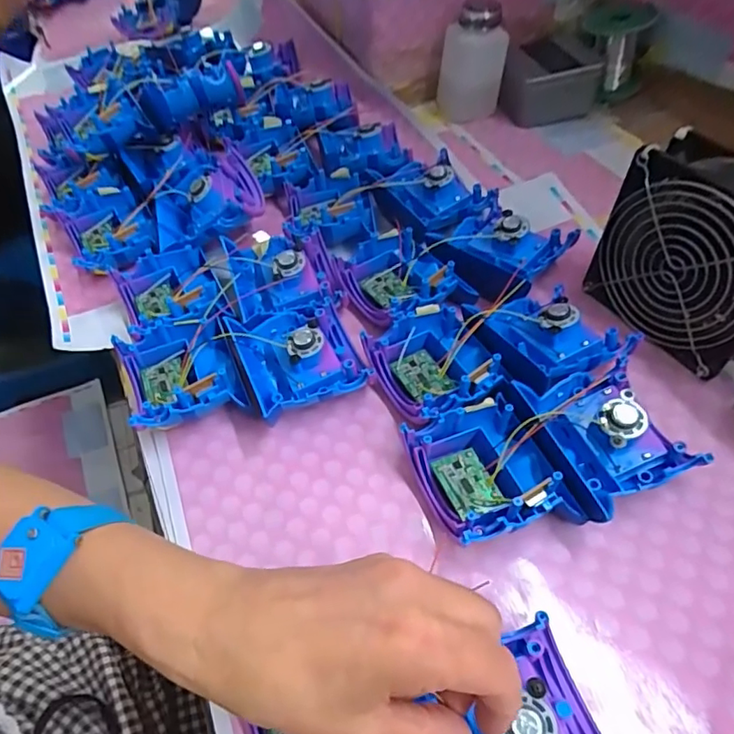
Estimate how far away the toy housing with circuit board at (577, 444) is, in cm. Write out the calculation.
Edge pixels: (436, 514), (638, 400)
Real size ≈ 14.3 cm
Apparent size = √((638 - 436)² + (514 - 400)²) = 232 px
Focal length ≈ 550 px
Depth = focal length × real size / apparent size = 550 × 14.3 / 232 = 33.9 cm
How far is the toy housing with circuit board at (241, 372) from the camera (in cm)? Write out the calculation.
Edge pixels: (124, 385), (355, 351)
Real size ≈ 16.6 cm
Apparent size = √((355 - 124)² + (385 - 351)²) = 233 px
Depth = focal length × real size / apparent size = 550 × 16.6 / 233 = 39.2 cm
